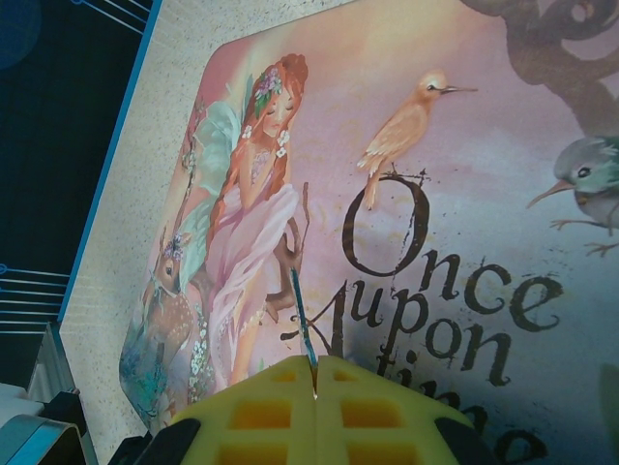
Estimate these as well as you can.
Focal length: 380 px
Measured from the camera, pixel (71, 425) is 14.5 cm away.
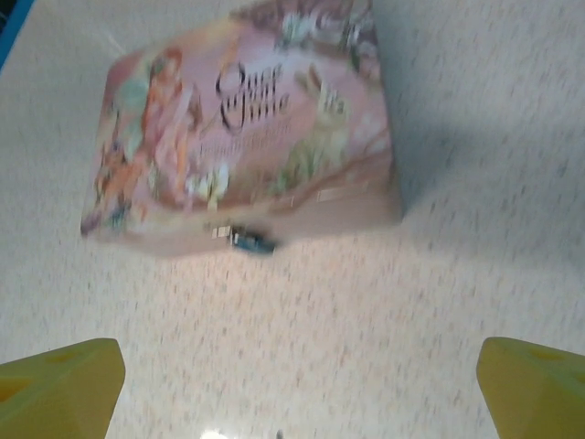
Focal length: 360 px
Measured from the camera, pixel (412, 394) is 24.0 cm away.
